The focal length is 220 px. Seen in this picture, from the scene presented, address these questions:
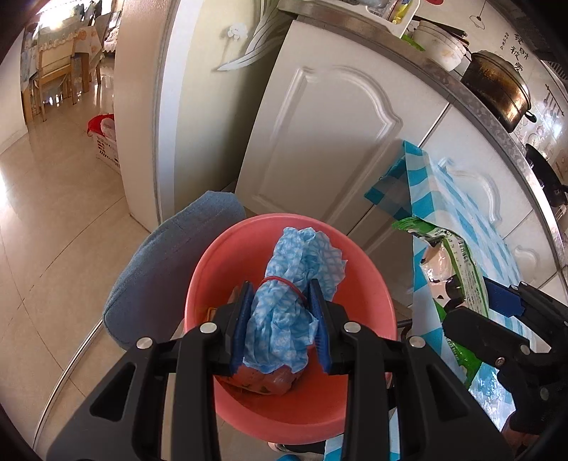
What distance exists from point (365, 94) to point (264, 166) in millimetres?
358

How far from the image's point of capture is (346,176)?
0.542 metres

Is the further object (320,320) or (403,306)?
(403,306)

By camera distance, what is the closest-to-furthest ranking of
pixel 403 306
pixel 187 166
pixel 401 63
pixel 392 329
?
pixel 392 329
pixel 401 63
pixel 187 166
pixel 403 306

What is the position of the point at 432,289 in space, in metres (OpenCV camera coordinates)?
(0.078, 0.030, 0.089)

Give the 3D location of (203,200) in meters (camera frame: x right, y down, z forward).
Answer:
(-0.090, -0.037, 0.242)

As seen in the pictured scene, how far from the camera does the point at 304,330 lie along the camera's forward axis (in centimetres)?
9.9

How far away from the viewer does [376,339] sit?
68mm

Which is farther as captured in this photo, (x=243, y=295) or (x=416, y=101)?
(x=416, y=101)

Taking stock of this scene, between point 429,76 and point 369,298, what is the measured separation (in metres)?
0.449

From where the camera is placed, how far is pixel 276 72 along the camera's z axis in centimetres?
43.1

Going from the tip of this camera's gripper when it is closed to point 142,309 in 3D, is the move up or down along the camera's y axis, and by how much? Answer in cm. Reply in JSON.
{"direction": "down", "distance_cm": 4.4}

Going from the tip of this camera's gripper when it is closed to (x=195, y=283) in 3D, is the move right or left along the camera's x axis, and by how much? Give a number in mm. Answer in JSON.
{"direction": "left", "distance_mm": 65}

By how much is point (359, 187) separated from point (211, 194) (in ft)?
1.372

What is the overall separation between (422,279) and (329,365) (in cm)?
18.7

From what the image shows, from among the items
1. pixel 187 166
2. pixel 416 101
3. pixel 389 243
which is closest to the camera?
pixel 416 101

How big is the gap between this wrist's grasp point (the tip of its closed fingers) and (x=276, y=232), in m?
0.116

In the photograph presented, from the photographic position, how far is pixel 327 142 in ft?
1.656

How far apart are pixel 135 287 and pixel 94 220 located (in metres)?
0.749

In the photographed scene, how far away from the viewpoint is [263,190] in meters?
0.694

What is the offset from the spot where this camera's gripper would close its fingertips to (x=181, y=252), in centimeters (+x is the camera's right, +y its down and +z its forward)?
(-10.5, -1.2, 8.4)

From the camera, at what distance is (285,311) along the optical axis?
3.88 inches

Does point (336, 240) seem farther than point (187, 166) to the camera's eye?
No

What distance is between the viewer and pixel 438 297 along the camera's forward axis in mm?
84

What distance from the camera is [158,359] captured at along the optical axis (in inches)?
2.42

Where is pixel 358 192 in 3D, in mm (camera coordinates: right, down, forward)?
(209, -106, 552)

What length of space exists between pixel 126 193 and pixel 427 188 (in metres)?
0.828
